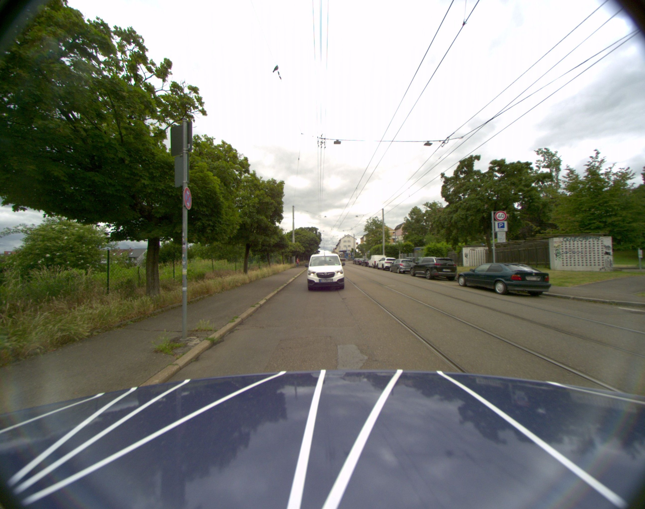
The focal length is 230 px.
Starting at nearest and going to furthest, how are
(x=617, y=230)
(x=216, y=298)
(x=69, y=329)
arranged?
(x=69, y=329) < (x=216, y=298) < (x=617, y=230)

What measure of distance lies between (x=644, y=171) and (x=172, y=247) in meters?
86.0

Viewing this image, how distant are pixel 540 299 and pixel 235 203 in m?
14.5

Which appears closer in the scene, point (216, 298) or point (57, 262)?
point (216, 298)

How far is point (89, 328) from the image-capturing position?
4.46 meters

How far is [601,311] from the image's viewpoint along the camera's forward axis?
8.02 m

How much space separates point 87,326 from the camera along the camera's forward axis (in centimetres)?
431

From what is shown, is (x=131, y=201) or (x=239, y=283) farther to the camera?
(x=239, y=283)

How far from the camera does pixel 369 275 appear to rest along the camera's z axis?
22512mm

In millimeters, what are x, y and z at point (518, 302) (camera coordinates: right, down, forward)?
(8140, 1911, 9469)

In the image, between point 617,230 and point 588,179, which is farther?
point 588,179

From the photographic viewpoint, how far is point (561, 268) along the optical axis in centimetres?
1701

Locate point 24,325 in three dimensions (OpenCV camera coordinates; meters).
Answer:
(-5.45, 1.26, 4.13)

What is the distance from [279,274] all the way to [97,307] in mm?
15846

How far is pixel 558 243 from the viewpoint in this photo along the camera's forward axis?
17107 mm

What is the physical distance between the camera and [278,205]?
13.3 meters

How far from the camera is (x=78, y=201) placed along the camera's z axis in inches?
181

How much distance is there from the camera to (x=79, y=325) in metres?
4.14

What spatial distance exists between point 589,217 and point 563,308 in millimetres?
24356

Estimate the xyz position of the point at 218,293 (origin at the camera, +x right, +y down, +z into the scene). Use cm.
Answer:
(-448, 157, 967)

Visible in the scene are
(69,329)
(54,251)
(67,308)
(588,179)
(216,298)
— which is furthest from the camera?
(588,179)

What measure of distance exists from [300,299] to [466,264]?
80.1ft

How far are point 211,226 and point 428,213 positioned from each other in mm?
77475
